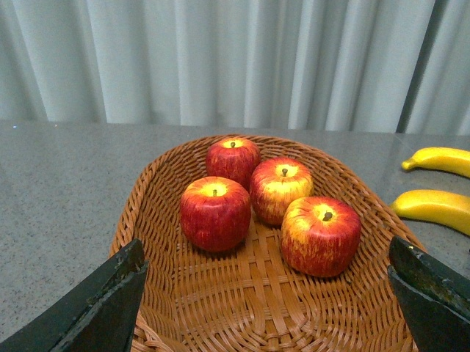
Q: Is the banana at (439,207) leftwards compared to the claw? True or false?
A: false
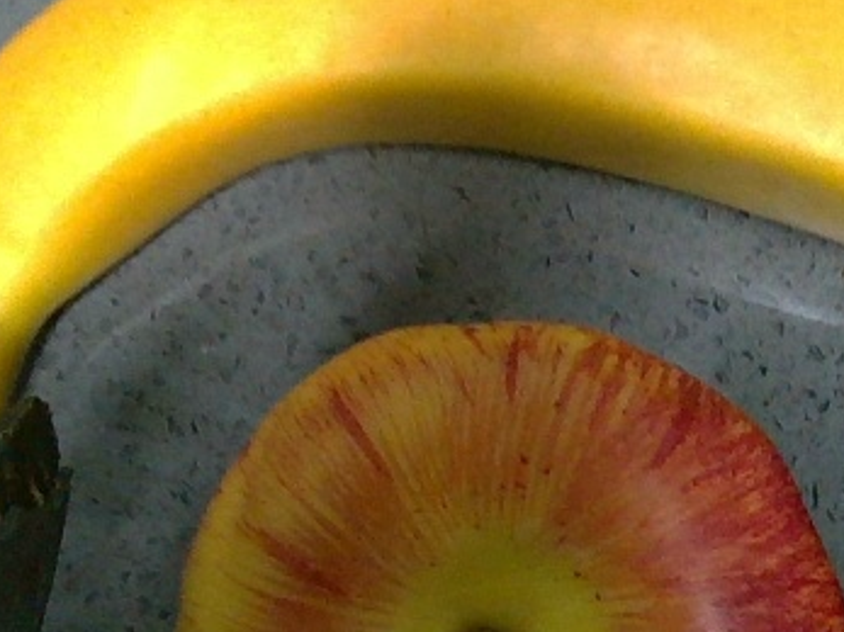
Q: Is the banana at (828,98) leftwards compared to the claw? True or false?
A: false
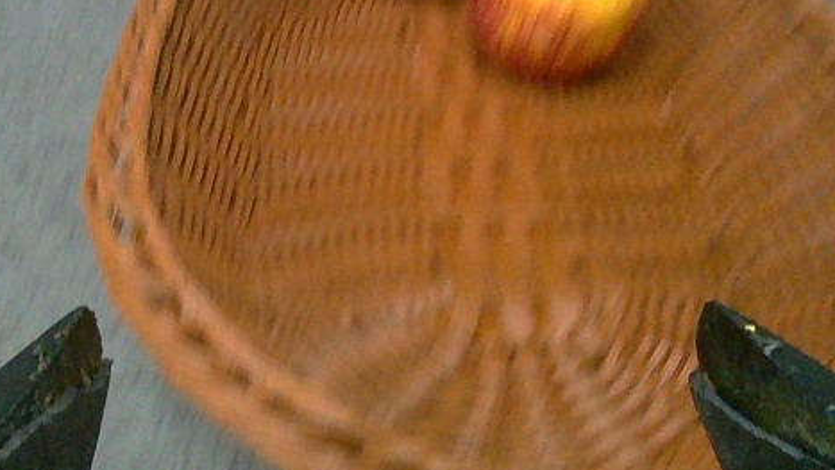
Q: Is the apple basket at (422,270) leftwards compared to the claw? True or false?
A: false
